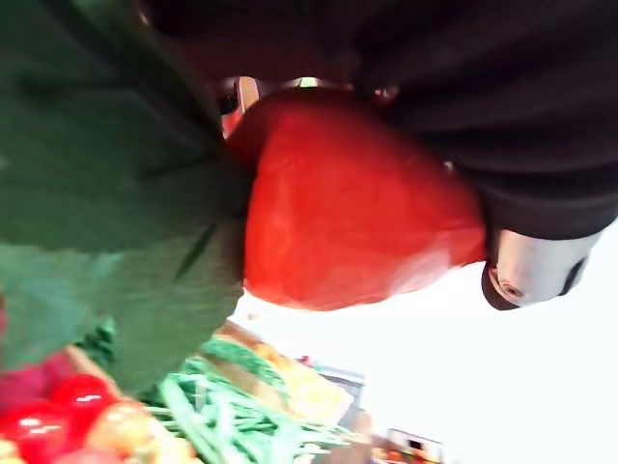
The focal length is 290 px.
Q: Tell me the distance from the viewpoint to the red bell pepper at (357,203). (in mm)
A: 75
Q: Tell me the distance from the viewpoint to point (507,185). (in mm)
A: 66
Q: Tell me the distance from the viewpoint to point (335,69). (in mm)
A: 59
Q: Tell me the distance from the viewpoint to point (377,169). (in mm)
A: 73
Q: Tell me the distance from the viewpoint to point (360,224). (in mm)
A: 76
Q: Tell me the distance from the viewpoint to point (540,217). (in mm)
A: 69
